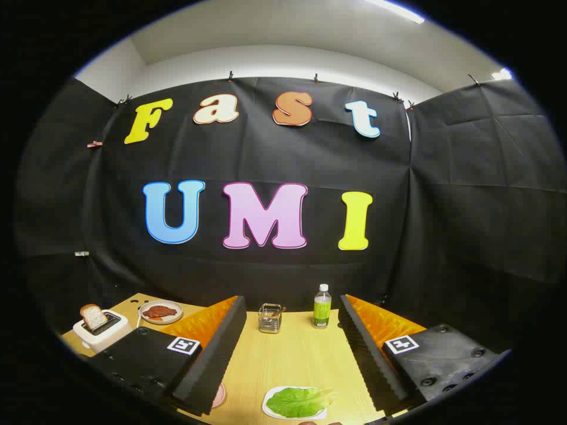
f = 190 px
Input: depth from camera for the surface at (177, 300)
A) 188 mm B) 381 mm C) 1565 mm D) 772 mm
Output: D
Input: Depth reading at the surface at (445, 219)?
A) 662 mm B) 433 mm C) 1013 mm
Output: A
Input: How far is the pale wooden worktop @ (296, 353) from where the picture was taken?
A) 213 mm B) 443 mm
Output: B
